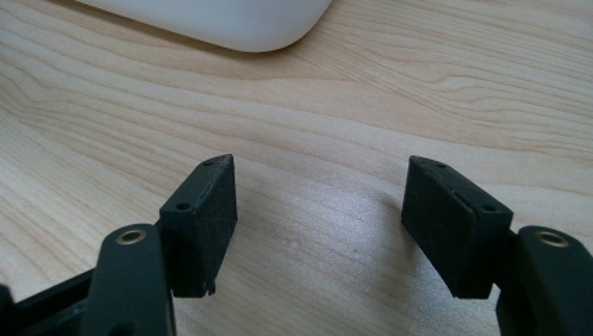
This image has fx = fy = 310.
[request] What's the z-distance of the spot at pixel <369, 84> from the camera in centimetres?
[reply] Approximately 13.7 cm.
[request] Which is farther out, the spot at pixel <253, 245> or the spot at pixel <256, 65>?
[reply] The spot at pixel <256, 65>.
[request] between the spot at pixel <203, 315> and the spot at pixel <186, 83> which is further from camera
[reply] The spot at pixel <186, 83>.
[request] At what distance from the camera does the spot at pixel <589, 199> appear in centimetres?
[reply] Approximately 11.1 cm.
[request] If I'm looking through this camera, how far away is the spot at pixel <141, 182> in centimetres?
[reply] Approximately 11.2 cm.
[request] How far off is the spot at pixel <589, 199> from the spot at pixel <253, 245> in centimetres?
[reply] Approximately 12.3 cm.
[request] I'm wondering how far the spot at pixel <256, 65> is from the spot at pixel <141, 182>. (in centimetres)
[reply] Approximately 7.3 cm.
